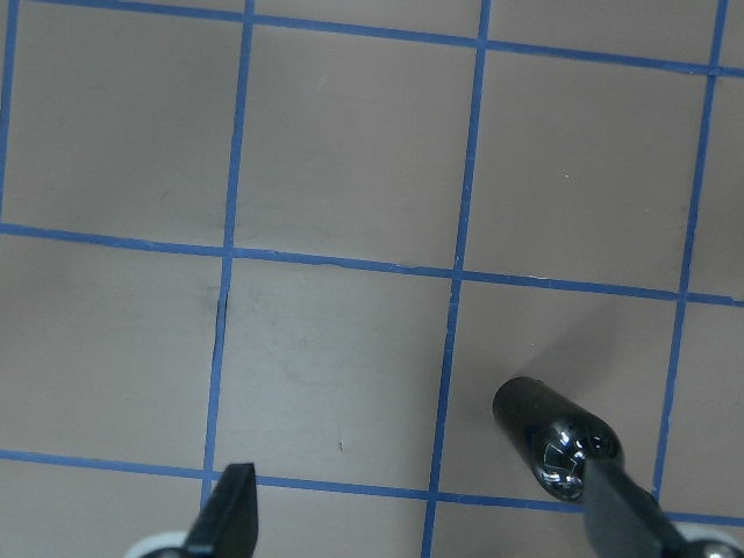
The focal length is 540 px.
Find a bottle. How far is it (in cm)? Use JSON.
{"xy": [552, 431], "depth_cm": 41.9}
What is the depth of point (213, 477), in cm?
56.8
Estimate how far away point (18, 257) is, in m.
0.554
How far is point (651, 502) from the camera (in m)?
0.120
